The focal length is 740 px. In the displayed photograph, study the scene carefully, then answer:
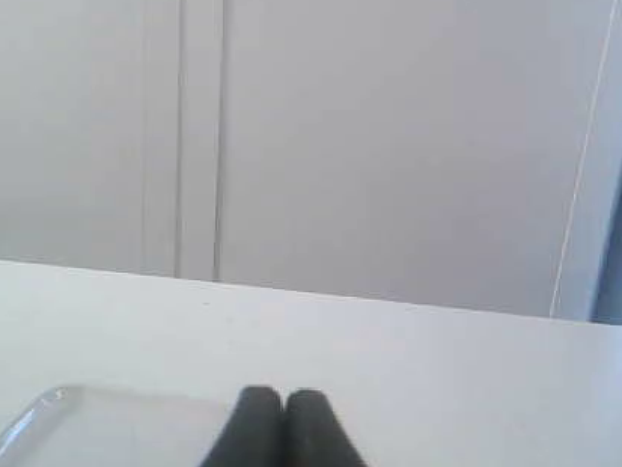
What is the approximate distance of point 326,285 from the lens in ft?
3.427

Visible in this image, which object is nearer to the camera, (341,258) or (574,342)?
(574,342)

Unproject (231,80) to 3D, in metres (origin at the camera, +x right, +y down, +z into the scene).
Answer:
(-0.106, -0.202, 0.985)

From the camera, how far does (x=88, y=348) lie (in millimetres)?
628

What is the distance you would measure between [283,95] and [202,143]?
13.1cm

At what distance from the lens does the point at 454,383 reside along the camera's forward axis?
59.2 cm

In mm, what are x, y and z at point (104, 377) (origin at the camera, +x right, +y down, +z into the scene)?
(-163, 113, 578)

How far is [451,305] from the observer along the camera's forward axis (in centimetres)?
103.1

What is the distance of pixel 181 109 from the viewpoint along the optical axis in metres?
1.003

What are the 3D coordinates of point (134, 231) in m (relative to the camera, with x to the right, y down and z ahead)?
(-0.253, -0.003, 1.055)

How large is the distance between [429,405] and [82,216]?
0.671 m

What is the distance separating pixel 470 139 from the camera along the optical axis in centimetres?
96.5

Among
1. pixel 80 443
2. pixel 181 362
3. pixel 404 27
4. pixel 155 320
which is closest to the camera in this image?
pixel 80 443

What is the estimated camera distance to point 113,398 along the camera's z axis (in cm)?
54.7

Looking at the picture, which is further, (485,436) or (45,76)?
(45,76)

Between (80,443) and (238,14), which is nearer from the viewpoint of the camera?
(80,443)

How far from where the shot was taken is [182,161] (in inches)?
40.23

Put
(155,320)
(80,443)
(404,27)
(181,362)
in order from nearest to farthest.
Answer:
(80,443), (181,362), (155,320), (404,27)

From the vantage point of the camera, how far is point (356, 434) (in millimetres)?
513

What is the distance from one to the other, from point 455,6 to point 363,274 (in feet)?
1.202

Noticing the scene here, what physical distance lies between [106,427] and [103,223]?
59.0 cm

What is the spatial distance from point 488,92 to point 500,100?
18 mm

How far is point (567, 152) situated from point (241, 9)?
0.451 m
